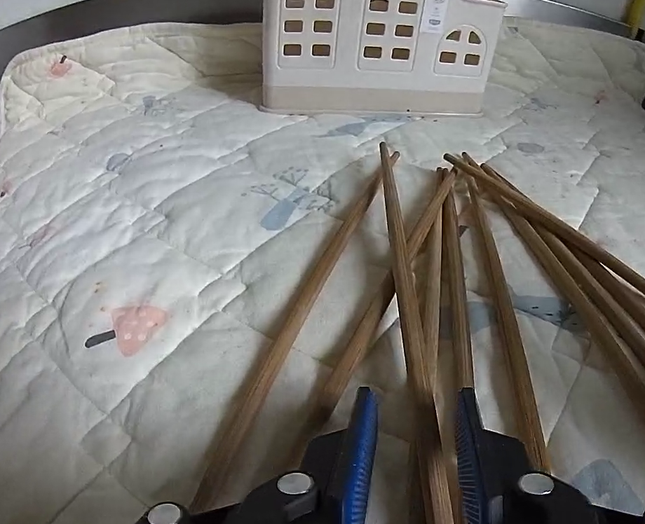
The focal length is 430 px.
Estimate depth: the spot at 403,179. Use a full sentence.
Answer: The spot at 403,179 appears at a camera distance of 25 centimetres.
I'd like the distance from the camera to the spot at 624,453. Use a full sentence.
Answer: The camera sees the spot at 624,453 at a depth of 11 centimetres.
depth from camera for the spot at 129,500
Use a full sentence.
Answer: The distance between the lens and the spot at 129,500 is 11 centimetres.
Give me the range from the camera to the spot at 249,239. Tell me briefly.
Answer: The spot at 249,239 sits 21 centimetres from the camera.
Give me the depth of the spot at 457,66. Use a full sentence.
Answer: The picture puts the spot at 457,66 at a depth of 32 centimetres.
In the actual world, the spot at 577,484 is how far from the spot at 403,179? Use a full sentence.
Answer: Going straight from the spot at 577,484 to the spot at 403,179 covers 19 centimetres.
